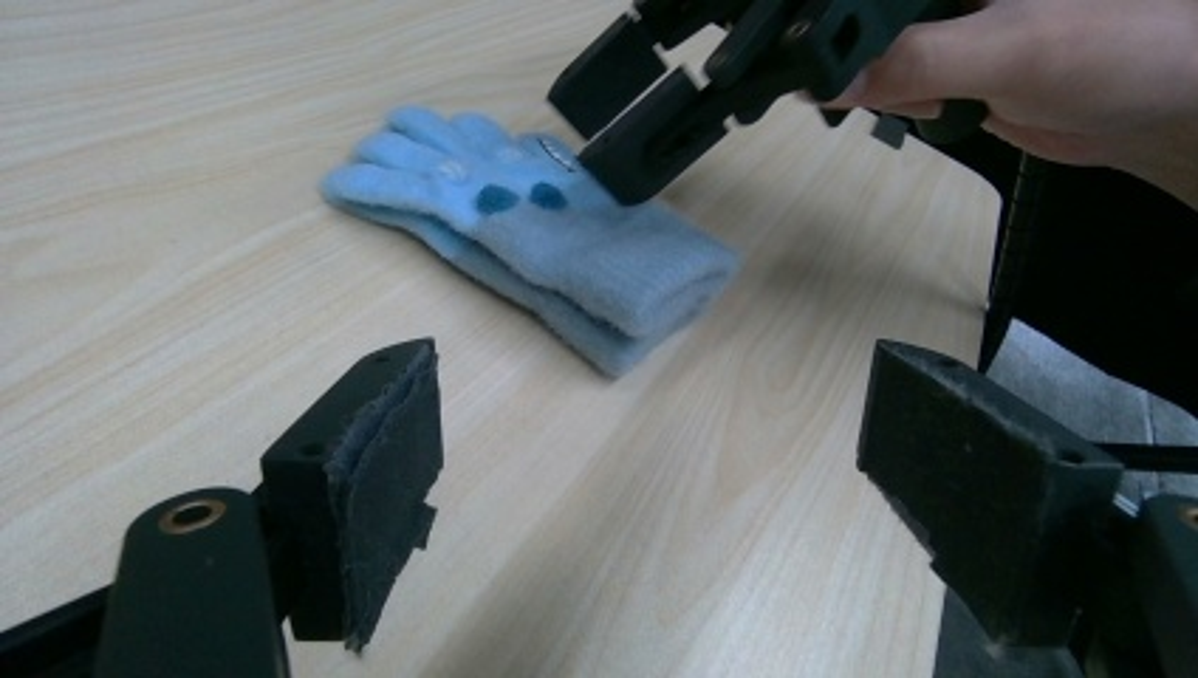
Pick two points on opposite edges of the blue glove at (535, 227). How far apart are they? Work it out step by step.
True size: about 12.9 cm
Edges: (384, 133), (686, 321)
Size in pixels = sqrt((686 - 384)^2 + (321 - 133)^2) = 356 px
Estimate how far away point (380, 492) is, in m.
0.074
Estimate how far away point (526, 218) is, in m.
0.193
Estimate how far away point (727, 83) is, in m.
0.158
